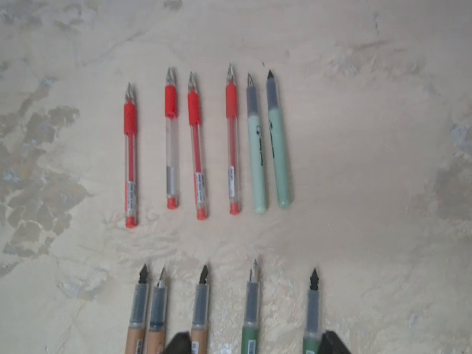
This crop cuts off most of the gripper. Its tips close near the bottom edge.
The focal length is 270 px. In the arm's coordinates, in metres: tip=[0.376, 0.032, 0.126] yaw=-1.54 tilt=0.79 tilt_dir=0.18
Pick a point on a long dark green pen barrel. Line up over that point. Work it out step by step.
Long dark green pen barrel: pixel (249, 336)
Where the gripper would land: (274, 319)
Gap right in the image ≈ -0.018 m
Gap up in the image ≈ -0.009 m
Image right, in the arm's axes = (cos(yaw), sin(yaw)) = (cos(-1.54), sin(-1.54)) = (0.031, -1.000)
Image up, in the arm's axes = (-sin(yaw), cos(yaw)) = (1.000, 0.031)
Move = gap right * image right + gap up * image up = -0.018 * (0.031, -1.000) + (-0.009) * (1.000, 0.031) = (-0.010, 0.018) m
New position = tip + move = (0.376, 0.032) + (-0.010, 0.018) = (0.366, 0.050) m
Distance to move = sqrt((-0.010)^2 + 0.018^2) = 0.021 m
Lined up to begin with (within 0.02 m)? 0.021 >= 0.02, so no
